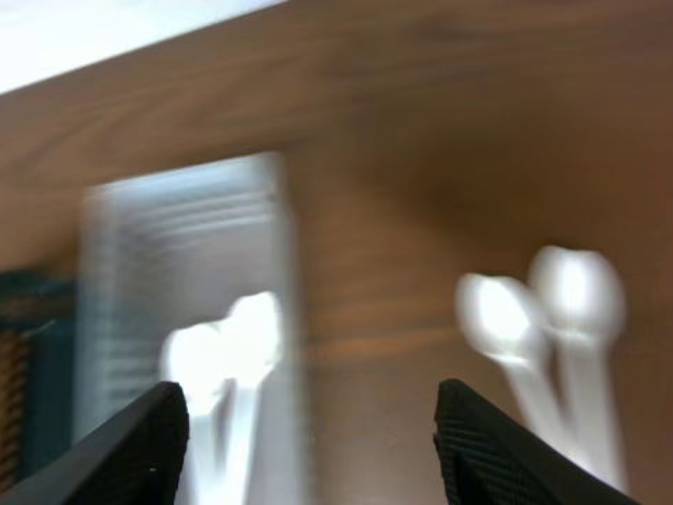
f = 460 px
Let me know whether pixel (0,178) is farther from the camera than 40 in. Nope.
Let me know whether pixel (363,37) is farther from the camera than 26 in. Nope.
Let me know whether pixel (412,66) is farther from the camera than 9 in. Yep.
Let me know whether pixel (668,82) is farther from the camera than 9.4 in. Yep.
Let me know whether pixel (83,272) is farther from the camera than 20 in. Nope.
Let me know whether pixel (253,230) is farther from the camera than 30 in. Nope.
